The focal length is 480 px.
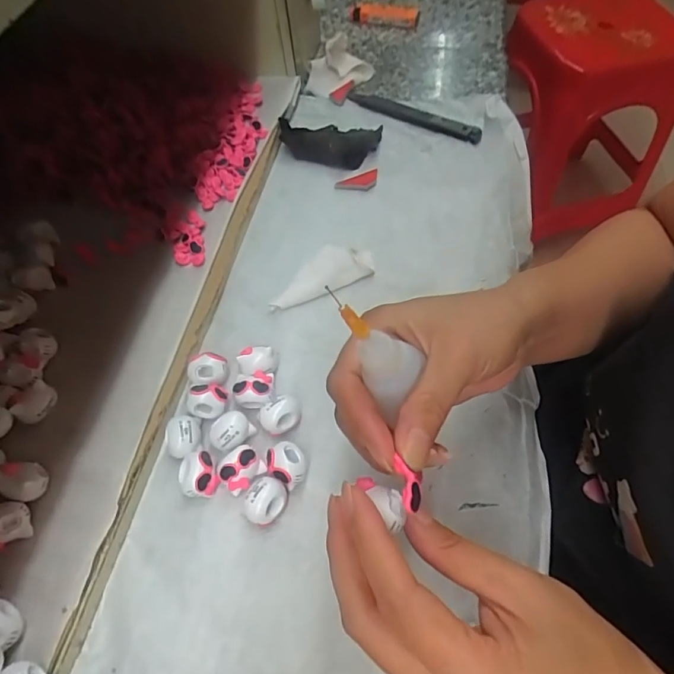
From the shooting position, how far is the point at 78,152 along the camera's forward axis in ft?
1.28

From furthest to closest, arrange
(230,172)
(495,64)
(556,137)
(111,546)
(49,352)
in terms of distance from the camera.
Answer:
(556,137)
(495,64)
(230,172)
(49,352)
(111,546)

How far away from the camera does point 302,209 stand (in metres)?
0.40

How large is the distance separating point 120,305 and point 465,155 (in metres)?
0.32

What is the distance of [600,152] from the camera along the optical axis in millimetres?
1552

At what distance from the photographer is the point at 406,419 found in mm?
189

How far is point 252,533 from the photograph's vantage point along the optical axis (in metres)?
0.27

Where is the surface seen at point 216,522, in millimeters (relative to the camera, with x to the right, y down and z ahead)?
(-70, 107, 275)

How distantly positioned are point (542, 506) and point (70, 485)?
0.27 m

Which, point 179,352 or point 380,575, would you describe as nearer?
point 380,575

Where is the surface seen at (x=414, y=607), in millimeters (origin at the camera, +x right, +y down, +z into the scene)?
(25, 86, 151)

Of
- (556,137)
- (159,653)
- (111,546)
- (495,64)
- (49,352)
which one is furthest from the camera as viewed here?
(556,137)

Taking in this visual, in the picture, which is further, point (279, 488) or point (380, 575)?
point (279, 488)

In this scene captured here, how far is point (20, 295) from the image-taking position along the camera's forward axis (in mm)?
334

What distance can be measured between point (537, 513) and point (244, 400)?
185 millimetres

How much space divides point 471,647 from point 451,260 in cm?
27.4

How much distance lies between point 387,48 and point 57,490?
55.5 centimetres

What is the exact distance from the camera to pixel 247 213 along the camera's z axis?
383mm

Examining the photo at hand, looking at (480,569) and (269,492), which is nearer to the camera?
(480,569)

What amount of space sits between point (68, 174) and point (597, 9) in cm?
122.6

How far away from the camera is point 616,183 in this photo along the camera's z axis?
1596mm

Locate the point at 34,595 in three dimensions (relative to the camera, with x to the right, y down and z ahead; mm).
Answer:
(-157, 135, 247)

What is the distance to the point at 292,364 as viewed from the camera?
1.069 ft
